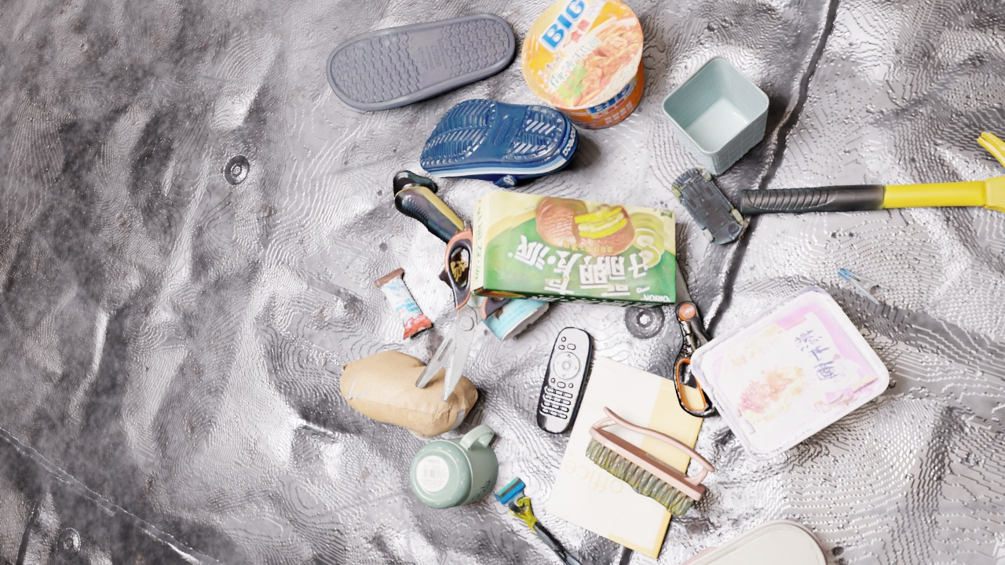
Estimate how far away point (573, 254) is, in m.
0.816
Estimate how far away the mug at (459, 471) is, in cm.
89.6
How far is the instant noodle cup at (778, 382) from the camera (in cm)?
79.4
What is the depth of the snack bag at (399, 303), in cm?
100.4
